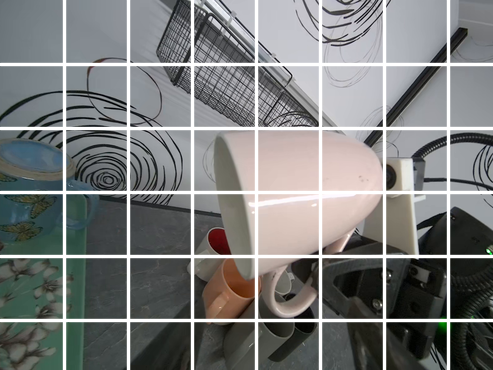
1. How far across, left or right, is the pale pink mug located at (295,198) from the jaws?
1.0 centimetres right.
